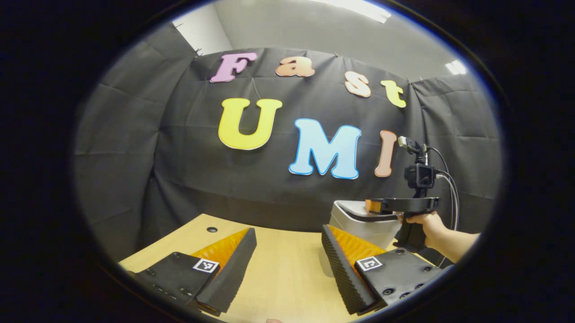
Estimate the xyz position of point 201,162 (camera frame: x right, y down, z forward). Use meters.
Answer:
(-0.366, -0.017, 0.537)

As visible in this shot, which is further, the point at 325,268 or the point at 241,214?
the point at 241,214

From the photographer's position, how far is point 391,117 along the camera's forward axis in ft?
1.754

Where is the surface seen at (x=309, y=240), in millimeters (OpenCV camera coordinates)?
(83, 320, 472)

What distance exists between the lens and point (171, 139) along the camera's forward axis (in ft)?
1.716

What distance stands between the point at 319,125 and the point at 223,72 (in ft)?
1.845

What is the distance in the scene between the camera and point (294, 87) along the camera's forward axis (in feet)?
1.706

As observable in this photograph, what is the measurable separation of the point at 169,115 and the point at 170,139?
15.5 centimetres

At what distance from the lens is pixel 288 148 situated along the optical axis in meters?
0.543

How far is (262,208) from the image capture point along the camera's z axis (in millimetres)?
557

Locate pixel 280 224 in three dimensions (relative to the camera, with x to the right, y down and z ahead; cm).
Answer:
(-3.0, 28.3, 56.6)

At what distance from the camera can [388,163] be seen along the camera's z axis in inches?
20.92

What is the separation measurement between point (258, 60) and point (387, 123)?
705 mm

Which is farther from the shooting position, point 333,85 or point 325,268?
point 333,85

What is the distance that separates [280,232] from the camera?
1.693 ft

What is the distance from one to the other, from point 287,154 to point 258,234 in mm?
370

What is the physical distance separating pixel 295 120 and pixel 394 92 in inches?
23.80

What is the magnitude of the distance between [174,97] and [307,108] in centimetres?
70.1

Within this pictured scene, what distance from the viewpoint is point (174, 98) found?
0.506 meters

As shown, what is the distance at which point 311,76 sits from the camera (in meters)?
0.518

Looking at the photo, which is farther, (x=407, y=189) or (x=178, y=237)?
(x=407, y=189)
